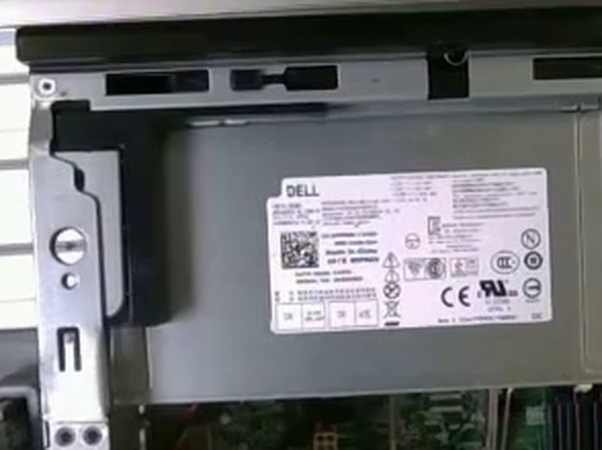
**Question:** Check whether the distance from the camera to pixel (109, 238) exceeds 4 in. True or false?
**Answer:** True.

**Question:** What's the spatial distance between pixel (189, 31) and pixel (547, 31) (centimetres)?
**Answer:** That's roughly 9.3 cm.

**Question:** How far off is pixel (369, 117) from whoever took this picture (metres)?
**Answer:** I'd estimate 0.225 m.

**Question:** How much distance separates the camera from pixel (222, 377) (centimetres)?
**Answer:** It's roughly 22.2 cm from the lens.

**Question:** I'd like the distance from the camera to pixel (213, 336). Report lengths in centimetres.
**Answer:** Pixel (213, 336) sits about 22.2 cm away.

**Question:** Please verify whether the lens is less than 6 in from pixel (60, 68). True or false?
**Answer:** False.

